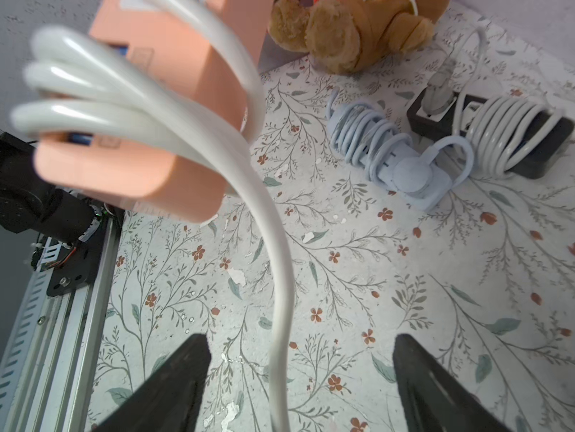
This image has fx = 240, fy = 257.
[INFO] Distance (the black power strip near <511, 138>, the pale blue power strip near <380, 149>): 12.5 centimetres
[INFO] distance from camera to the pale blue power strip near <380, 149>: 26.4 centimetres
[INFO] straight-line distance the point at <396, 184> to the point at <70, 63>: 25.5 centimetres
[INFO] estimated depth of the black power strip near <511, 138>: 22.7 centimetres
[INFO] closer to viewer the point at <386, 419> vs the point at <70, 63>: the point at <70, 63>
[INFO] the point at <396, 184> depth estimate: 25.1 centimetres
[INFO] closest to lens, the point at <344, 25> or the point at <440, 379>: the point at <440, 379>
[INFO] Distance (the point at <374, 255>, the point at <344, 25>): 26.7 centimetres
